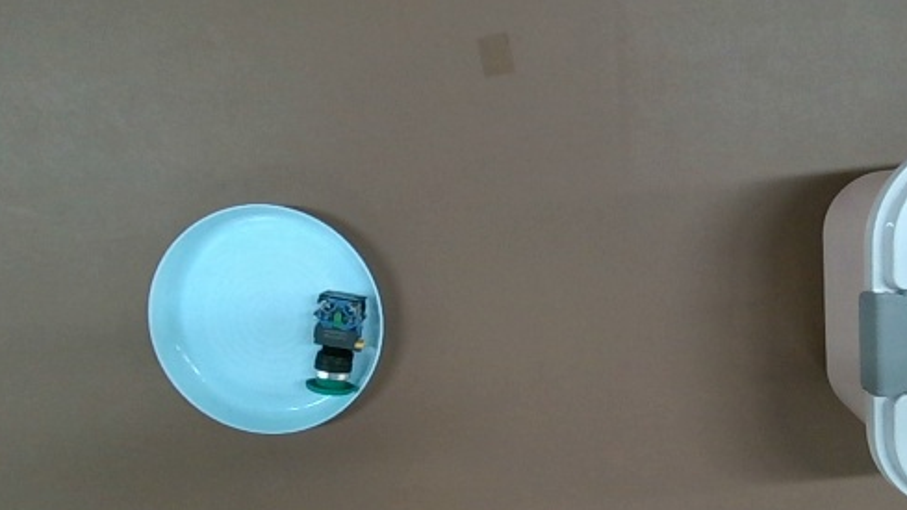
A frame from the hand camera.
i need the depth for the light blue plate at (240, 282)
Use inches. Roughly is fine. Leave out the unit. 23
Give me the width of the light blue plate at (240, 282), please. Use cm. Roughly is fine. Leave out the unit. 18
